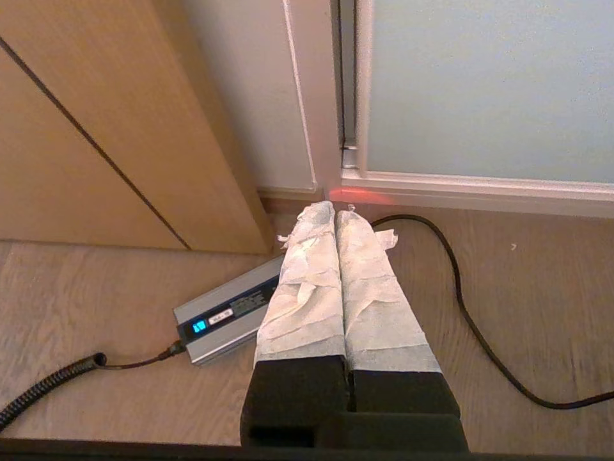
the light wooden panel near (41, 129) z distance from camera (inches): 19.1
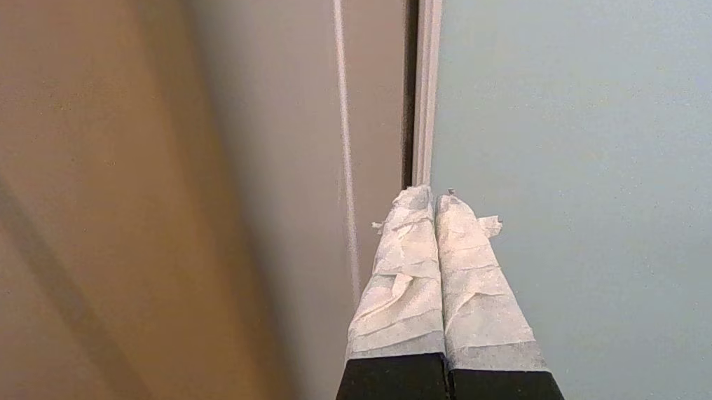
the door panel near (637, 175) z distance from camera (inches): 15.5
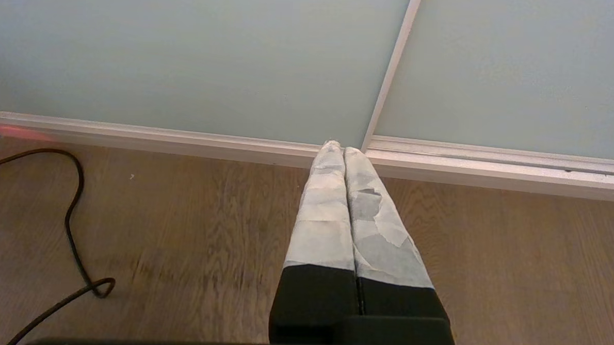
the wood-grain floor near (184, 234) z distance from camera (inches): 29.3
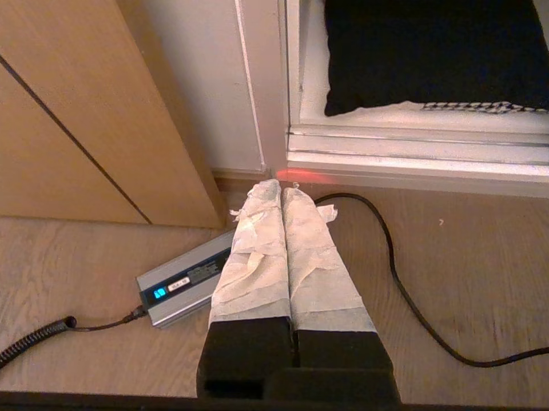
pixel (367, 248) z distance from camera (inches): 31.0
